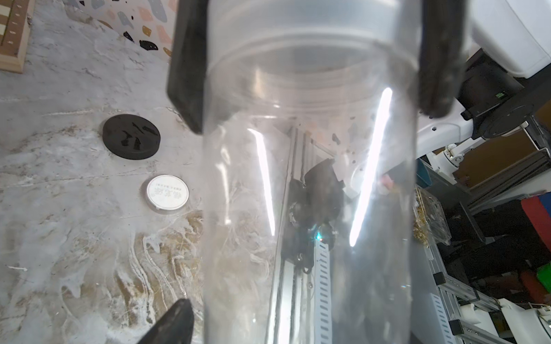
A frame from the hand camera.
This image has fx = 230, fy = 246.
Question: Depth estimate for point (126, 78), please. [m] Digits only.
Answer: 0.501

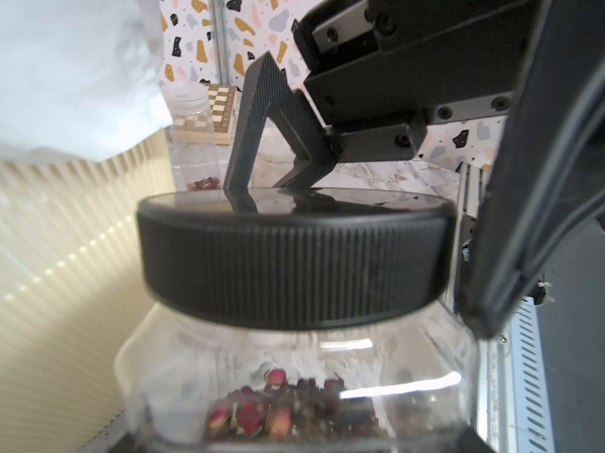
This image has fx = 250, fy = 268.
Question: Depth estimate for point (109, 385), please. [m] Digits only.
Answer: 0.178

